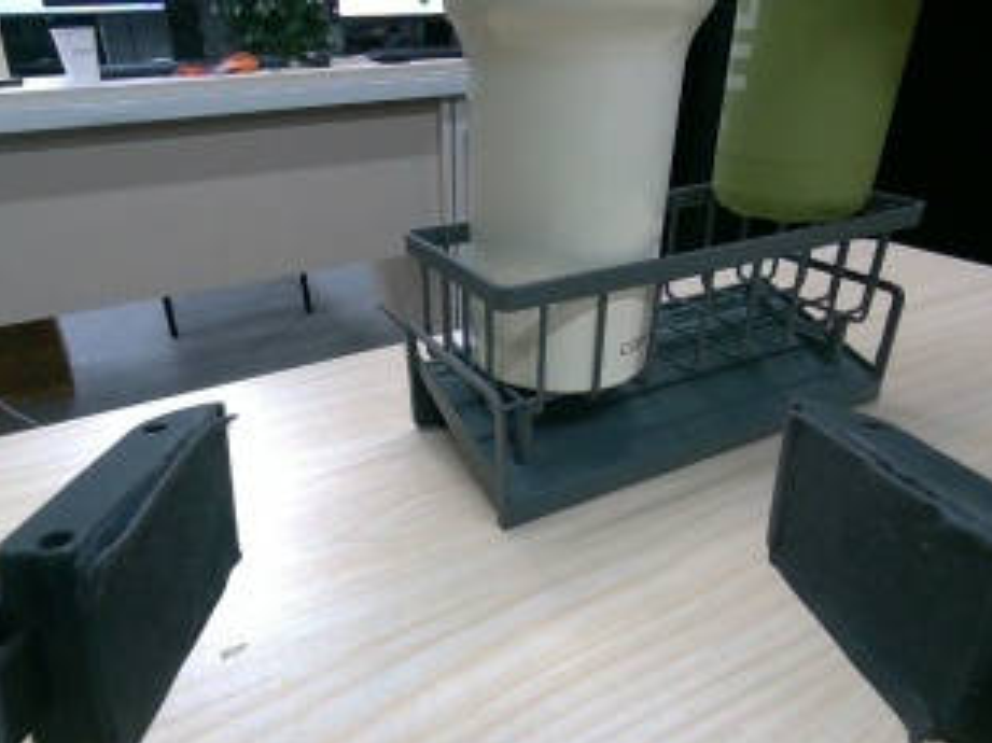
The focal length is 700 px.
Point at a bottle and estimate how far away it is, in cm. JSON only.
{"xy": [819, 50], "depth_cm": 28.4}
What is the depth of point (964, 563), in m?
0.070
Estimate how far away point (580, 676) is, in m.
0.225
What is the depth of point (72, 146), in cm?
128.8
